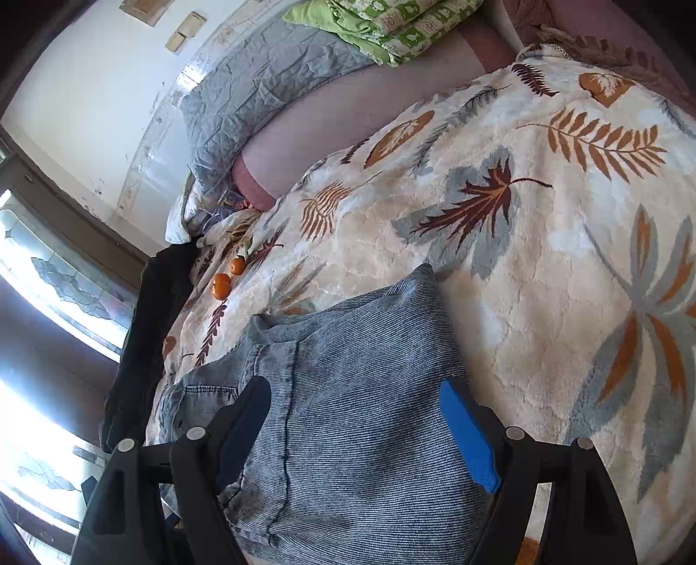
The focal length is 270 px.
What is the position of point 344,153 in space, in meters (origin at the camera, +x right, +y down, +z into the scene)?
(-0.017, -0.321, 0.494)

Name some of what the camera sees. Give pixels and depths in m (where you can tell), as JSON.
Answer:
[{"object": "grey quilt", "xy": [260, 87], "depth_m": 0.420}, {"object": "green patterned cloth", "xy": [391, 26]}]

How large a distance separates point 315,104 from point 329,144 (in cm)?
10.4

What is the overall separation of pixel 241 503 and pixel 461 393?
19.0 cm

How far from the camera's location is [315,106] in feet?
1.543

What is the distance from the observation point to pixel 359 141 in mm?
511

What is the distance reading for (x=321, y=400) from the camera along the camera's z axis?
0.563ft

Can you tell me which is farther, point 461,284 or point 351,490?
point 461,284

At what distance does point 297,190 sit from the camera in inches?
20.67

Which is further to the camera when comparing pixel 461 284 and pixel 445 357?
pixel 461 284

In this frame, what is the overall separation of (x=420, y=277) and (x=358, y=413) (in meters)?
0.093

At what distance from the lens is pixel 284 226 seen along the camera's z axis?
18.09 inches

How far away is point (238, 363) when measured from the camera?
0.946 ft

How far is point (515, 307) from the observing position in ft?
0.442

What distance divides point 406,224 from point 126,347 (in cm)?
70.9

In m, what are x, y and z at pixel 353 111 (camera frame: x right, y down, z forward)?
(0.002, -0.422, 0.464)

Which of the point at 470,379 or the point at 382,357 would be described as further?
the point at 382,357

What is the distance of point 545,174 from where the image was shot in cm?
15.9
